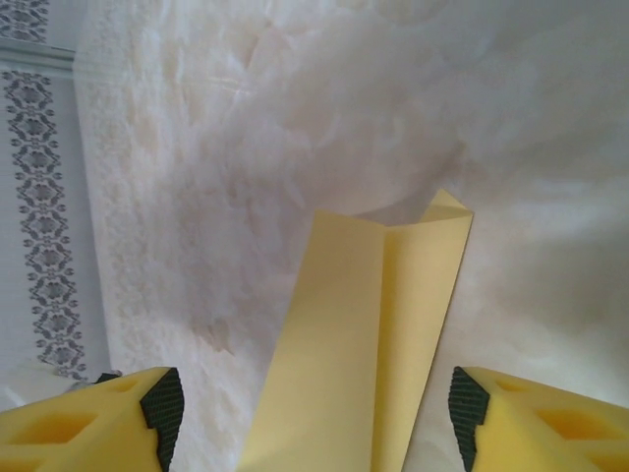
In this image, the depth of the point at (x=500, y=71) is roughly 11 cm.
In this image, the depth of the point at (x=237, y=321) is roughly 26 cm.
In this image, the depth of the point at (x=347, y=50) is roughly 15 cm.
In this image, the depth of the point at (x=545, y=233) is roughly 10 cm.
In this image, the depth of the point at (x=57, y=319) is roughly 69 cm.
